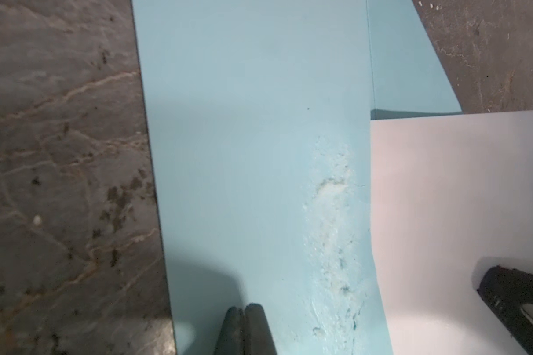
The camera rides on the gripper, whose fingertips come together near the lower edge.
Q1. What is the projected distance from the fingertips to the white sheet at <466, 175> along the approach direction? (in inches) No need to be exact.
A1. 2 in

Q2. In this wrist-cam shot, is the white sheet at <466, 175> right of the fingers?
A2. Yes

